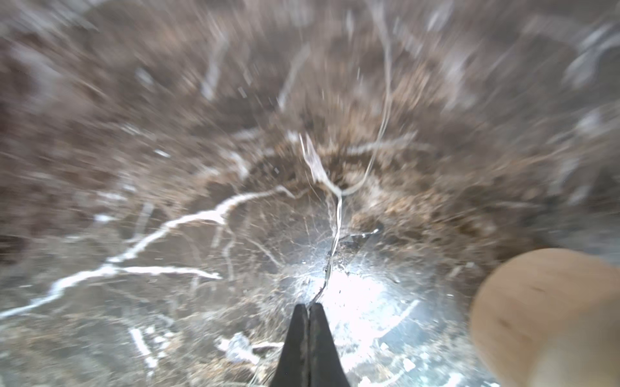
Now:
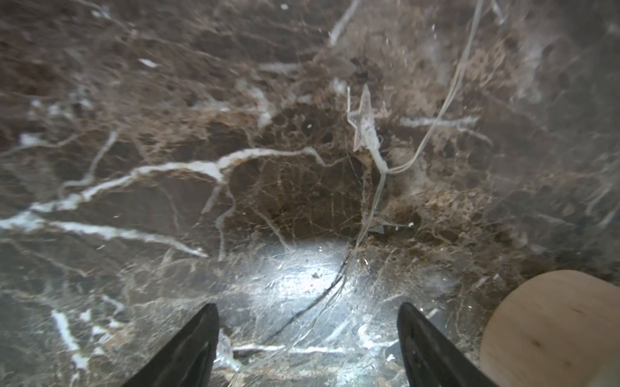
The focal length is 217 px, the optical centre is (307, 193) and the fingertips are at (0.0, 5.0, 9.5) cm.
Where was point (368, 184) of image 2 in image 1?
[331, 205]
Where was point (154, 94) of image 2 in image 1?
[169, 173]
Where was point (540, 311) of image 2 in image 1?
[508, 293]
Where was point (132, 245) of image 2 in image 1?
[172, 277]
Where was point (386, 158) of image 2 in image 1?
[341, 182]
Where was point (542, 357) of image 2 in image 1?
[510, 336]
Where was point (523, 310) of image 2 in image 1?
[495, 294]
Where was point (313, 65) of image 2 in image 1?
[270, 126]
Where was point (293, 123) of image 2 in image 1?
[264, 171]
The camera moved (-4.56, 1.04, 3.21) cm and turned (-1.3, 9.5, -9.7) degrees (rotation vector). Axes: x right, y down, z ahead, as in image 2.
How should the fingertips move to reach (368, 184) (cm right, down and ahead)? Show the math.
Same point in image 1: (331, 205)
Lens distortion: small
Without the rotation = (331, 205) rotated by (1.3, -9.5, 9.7) degrees = (293, 201)
Disparity in x = 293 - 368 = -75 px
Pixels from centre = 293 - 307 = -14 px
Depth = (focal length * move right - pixels from centre * move ahead) / disparity = (217 * (-4.56) - (-14) * 3.21) / (-75) = (-989.52 - (-44.94)) / (-75) = -944.58 / (-75) = 12.6 cm
Right of the camera = (x - centre x) * depth / focal length = (368 - 307) * 12.6 / 217 = 3.5 cm
Down from the camera = (y - centre y) * depth / focal length = (184 - 193) * 12.6 / 217 = -0.5 cm
Offset = (right, down, depth) - fingertips = (3.5, -0.5, 12.6) - (0.0, 5.0, 9.5) = (3.5, -5.5, 3.1) cm
Between the fingers? no
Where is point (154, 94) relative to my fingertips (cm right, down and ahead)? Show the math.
Same point in image 1: (169, 173)
Lens distortion: small, but non-square pixels can throw off triangulation
Estimated depth ≈ 11.0 cm
Right of the camera ≈ -7.8 cm
Down from the camera ≈ -4.7 cm
Offset = (right, down, depth) - fingertips = (-7.8, -4.7, 11.0) - (0.0, 5.0, 9.5) = (-7.8, -9.7, 1.5) cm
Between the fingers? no
